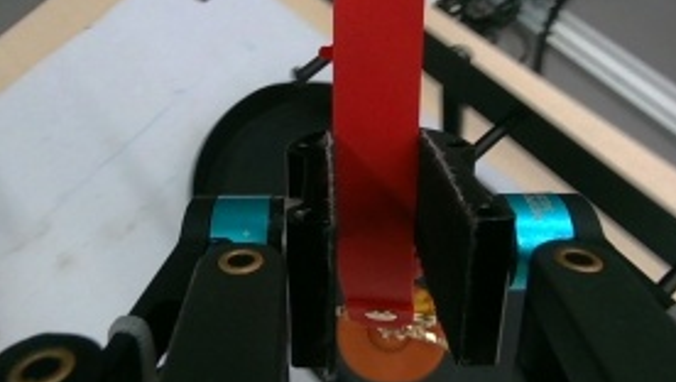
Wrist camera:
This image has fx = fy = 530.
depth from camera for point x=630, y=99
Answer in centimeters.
That's 104.8 centimeters.
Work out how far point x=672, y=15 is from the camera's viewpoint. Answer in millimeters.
1098 millimeters from the camera.
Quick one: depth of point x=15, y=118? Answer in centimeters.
That's 44.5 centimeters.
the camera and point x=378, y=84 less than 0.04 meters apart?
no
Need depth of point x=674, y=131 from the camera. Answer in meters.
I'd say 1.015 meters.
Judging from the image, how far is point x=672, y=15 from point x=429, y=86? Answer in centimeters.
My estimate is 98.3 centimeters.
